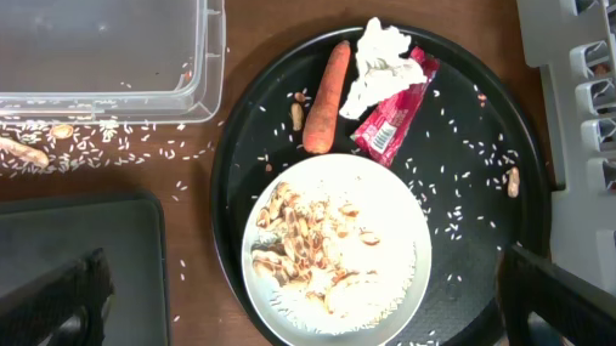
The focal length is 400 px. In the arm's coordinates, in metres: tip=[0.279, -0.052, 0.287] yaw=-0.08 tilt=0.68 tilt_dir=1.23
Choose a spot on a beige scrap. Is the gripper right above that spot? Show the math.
Beige scrap: at (32, 156)
Where the gripper would land: (243, 222)
Offset right in the picture ≈ -0.190 m
Offset up in the picture ≈ 0.058 m
Picture right, in the arm's axes = (cos(yaw), sin(yaw)) = (cos(-0.08), sin(-0.08)) = (0.997, -0.080)
Picture up, in the arm's axes = (-sin(yaw), cos(yaw)) = (0.080, 0.997)
Move = offset right · picture right + offset up · picture up = -0.190 · (0.997, -0.080) + 0.058 · (0.080, 0.997) = (-0.185, 0.073) m
Goal = tip + move = (0.279, -0.052) + (-0.185, 0.073) = (0.094, 0.021) m
Distance to move = √((-0.185)² + 0.073²) = 0.199 m
Lined up (within 0.02 m)? 0.199 ≥ 0.02, so no
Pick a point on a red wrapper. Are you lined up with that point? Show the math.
Red wrapper: at (380, 134)
Where the gripper would land: (243, 222)
Offset right in the picture ≈ 0.139 m
Offset up in the picture ≈ 0.091 m
Picture right, in the arm's axes = (cos(yaw), sin(yaw)) = (cos(-0.08), sin(-0.08)) = (0.997, -0.080)
Picture up, in the arm's axes = (-sin(yaw), cos(yaw)) = (0.080, 0.997)
Move = offset right · picture right + offset up · picture up = 0.139 · (0.997, -0.080) + 0.091 · (0.080, 0.997) = (0.146, 0.080) m
Goal = tip + move = (0.279, -0.052) + (0.146, 0.080) = (0.425, 0.028) m
Distance to move = √(0.146² + 0.080²) = 0.166 m
Lined up (within 0.02 m)? 0.166 ≥ 0.02, so no
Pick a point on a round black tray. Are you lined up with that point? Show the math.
Round black tray: at (456, 319)
Where the gripper would land: (243, 222)
Offset right in the picture ≈ 0.223 m
Offset up in the picture ≈ -0.100 m
Picture right, in the arm's axes = (cos(yaw), sin(yaw)) = (cos(-0.08), sin(-0.08)) = (0.997, -0.080)
Picture up, in the arm's axes = (-sin(yaw), cos(yaw)) = (0.080, 0.997)
Move = offset right · picture right + offset up · picture up = 0.223 · (0.997, -0.080) + (-0.100) · (0.080, 0.997) = (0.214, -0.118) m
Goal = tip + move = (0.279, -0.052) + (0.214, -0.118) = (0.493, -0.170) m
Distance to move = √(0.214² + (-0.118)²) = 0.244 m
Lined up (within 0.02 m)? 0.244 ≥ 0.02, so no
